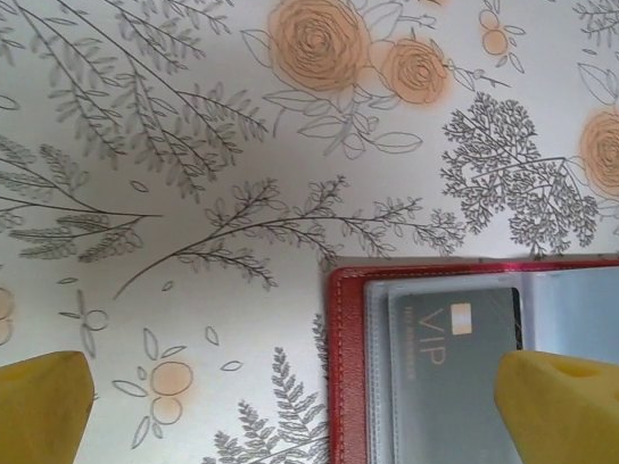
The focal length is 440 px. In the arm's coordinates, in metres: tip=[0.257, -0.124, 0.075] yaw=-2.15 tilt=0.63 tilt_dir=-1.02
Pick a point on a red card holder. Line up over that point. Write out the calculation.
Red card holder: pixel (347, 367)
Going straight down, the gripper lands at: (256, 326)
Error right in the picture: about 0.033 m
Error up in the picture: about -0.017 m
Picture right, in the arm's axes = (cos(yaw), sin(yaw)) = (cos(-2.15), sin(-2.15)) = (-0.547, -0.837)
Picture up, in the arm's axes = (-sin(yaw), cos(yaw)) = (0.837, -0.547)
Move = error right * picture right + error up * picture up = 0.033 * (-0.547, -0.837) + (-0.017) * (0.837, -0.547) = (-0.032, -0.018) m
Target = tip + move = (0.257, -0.124) + (-0.032, -0.018) = (0.225, -0.142) m
Length of the move = sqrt((-0.032)^2 + (-0.018)^2) = 0.037 m
Already lined up (within 0.02 m)? 0.037 >= 0.02, so no
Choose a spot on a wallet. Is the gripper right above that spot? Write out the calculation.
Wallet: pixel (420, 336)
Going straight down, the gripper lands at: (256, 326)
Error right in the picture: about 0.063 m
Error up in the picture: about -0.007 m
Picture right, in the arm's axes = (cos(yaw), sin(yaw)) = (cos(-2.15), sin(-2.15)) = (-0.547, -0.837)
Picture up, in the arm's axes = (-sin(yaw), cos(yaw)) = (0.837, -0.547)
Move = error right * picture right + error up * picture up = 0.063 * (-0.547, -0.837) + (-0.007) * (0.837, -0.547) = (-0.040, -0.049) m
Target = tip + move = (0.257, -0.124) + (-0.040, -0.049) = (0.217, -0.173) m
Length of the move = sqrt((-0.040)^2 + (-0.049)^2) = 0.063 m
Lined up (within 0.02 m)? 0.063 >= 0.02, so no
